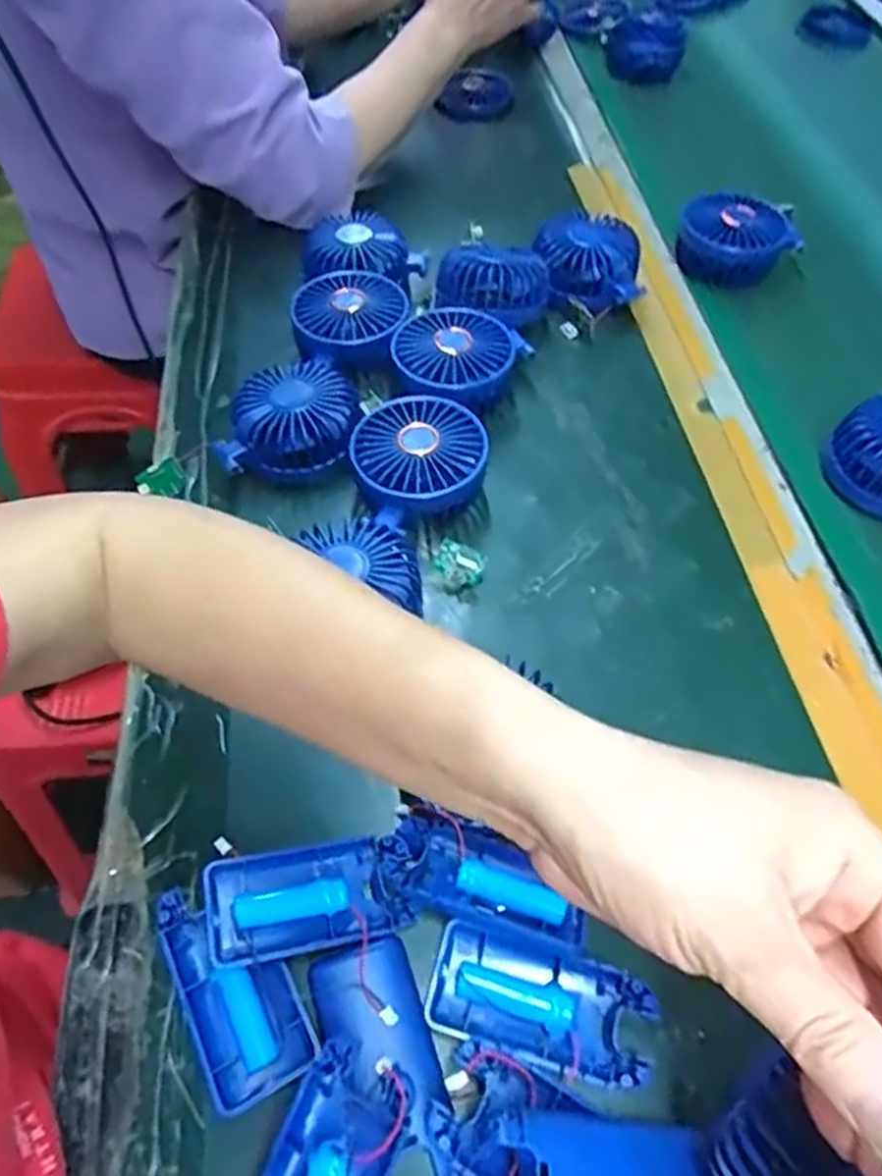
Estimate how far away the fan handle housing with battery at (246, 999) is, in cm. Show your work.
Opposite edges: (175, 890), (248, 1109)
Real span ≈ 10.3 cm
Span in the image = √((248 − 175)² + (1109 − 890)²) = 231 px
Focal length ≈ 740 px
Depth = focal length × real span ÷ span in the image = 740 × 10.3 ÷ 231 = 33.0 cm
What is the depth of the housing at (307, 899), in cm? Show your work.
Opposite edges: (209, 926), (402, 898)
Real span ≈ 8.9 cm
Span in the image = √((402 − 209)² + (926 − 898)²) = 195 px
Depth = focal length × real span ÷ span in the image = 740 × 8.9 ÷ 195 = 33.8 cm
